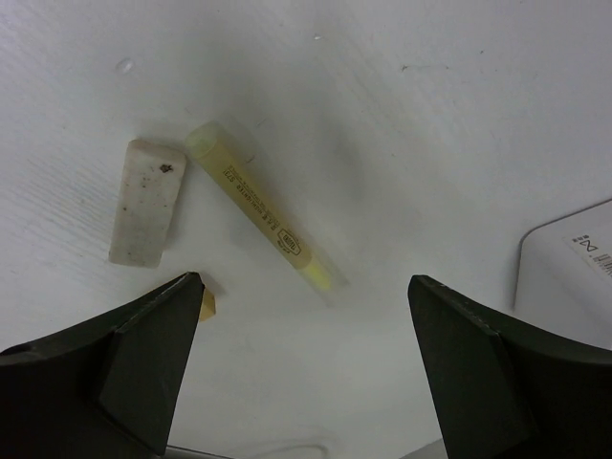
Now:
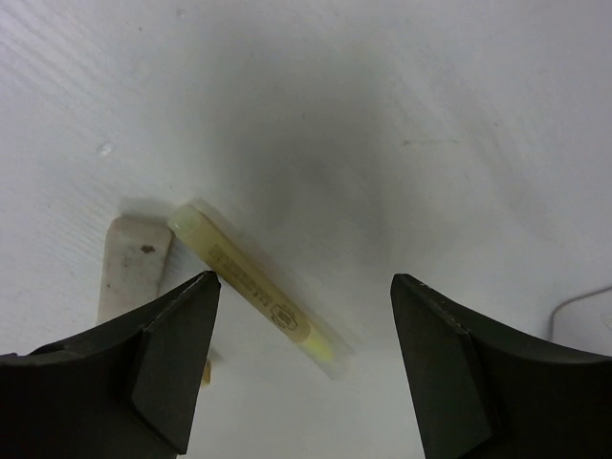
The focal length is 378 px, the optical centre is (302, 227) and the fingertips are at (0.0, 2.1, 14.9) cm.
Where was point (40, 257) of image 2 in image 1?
[53, 183]
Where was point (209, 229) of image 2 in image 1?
[224, 151]
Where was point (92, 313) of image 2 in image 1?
[106, 239]
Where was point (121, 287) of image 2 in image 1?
[138, 209]
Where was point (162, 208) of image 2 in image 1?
[178, 129]
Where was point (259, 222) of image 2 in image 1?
[269, 146]
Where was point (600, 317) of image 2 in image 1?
[561, 239]
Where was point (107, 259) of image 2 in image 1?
[125, 180]
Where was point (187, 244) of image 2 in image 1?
[203, 164]
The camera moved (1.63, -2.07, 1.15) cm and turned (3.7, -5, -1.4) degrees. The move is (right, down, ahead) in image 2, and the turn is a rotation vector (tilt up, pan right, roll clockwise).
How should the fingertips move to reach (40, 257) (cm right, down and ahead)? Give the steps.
Same point in image 1: (53, 183)
Lens distortion: small
Corrected for the turn = (53, 183) rotated by (-3.7, 5, 1.4) degrees = (100, 204)
Parallax in x = 100 - 40 = 60 px
Pixels from centre = 100 - 302 = -202 px
Depth = (focal length · move right - pixels from centre · move ahead) / parallax = (378 · 1.63 - (-202) · 1.15) / 60 = (616.14 - (-232.3)) / 60 = 848.44 / 60 = 14.1 cm
Right of the camera = (x - centre x) · depth / focal length = (40 - 302) · 14.1 / 378 = -9.8 cm
Down from the camera = (y - centre y) · depth / focal length = (257 - 227) · 14.1 / 378 = 1.1 cm
Offset = (right, down, depth) - fingertips = (-9.8, 1.1, 14.1) - (0.0, 2.1, 14.9) = (-9.8, -1.0, -0.8) cm
Is that point where the fingertips would close? no
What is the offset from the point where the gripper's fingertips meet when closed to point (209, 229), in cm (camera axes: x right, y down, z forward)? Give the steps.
Same point in image 1: (224, 151)
Lens distortion: small
Corrected for the turn = (224, 151) rotated by (-3.7, 5, 1.4) degrees = (260, 176)
Parallax in y = 176 - 229 = -53 px
Pixels from centre = 176 - 227 = -51 px
Depth = (focal length · move down - pixels from centre · move ahead) / parallax = (378 · (-2.07) - (-51) · 1.15) / (-53) = (-782.46 - (-58.65)) / (-53) = -723.81 / (-53) = 13.7 cm
Right of the camera = (x - centre x) · depth / focal length = (209 - 302) · 13.7 / 378 = -3.4 cm
Down from the camera = (y - centre y) · depth / focal length = (229 - 227) · 13.7 / 378 = 0.1 cm
Offset = (right, down, depth) - fingertips = (-3.4, 0.1, 13.7) - (0.0, 2.1, 14.9) = (-3.4, -2.0, -1.2) cm
Is that point where the fingertips would close? no
